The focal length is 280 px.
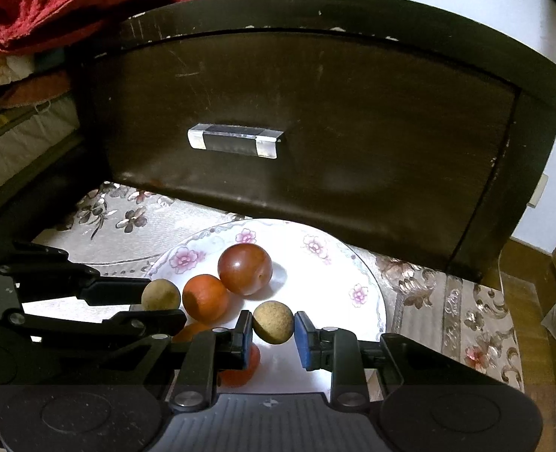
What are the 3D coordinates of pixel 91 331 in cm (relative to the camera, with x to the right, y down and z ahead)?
(-7.8, 4.2, 9.0)

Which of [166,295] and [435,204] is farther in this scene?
[435,204]

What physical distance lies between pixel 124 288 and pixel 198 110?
0.581ft

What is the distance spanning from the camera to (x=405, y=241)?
0.803 feet

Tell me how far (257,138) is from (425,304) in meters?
0.202

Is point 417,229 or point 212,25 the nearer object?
point 212,25

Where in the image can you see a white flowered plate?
(364, 270)

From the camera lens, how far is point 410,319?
0.657 ft

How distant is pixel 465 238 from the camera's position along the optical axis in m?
0.213

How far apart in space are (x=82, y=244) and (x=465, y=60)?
1.337 feet

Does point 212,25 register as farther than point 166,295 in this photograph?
Yes

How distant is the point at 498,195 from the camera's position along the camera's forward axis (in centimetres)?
17.6

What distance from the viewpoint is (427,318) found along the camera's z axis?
0.200 metres

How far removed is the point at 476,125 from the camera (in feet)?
0.520

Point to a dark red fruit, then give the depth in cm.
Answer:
(245,267), 19.6 cm

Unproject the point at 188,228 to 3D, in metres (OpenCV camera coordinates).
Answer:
(-0.094, 0.002, 0.282)

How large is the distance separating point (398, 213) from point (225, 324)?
174 mm

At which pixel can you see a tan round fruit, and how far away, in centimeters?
[160,295], 15.8 centimeters

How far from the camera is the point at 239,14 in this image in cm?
17.1

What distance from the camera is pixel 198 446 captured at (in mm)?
36

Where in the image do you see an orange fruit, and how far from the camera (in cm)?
(205,297), 18.4 cm
